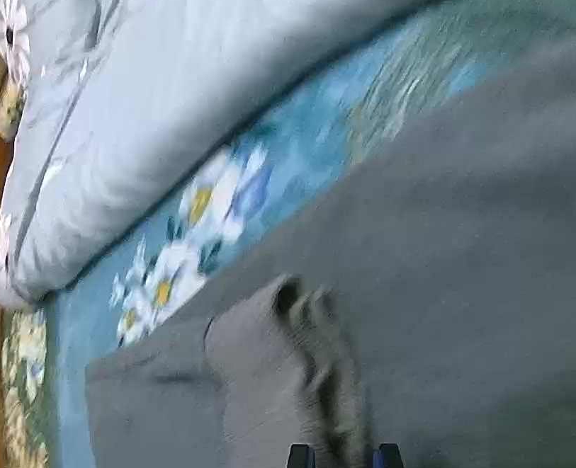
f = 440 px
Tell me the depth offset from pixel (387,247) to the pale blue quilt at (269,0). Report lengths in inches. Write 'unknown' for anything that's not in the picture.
It's 2.5 inches farther away.
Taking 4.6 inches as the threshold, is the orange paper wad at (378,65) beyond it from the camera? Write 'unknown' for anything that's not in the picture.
unknown
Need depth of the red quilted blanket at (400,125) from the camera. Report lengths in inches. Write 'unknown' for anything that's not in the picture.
unknown
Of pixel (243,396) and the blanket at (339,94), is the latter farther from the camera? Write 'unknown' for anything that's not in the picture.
yes
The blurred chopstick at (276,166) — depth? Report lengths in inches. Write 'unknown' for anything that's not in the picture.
unknown
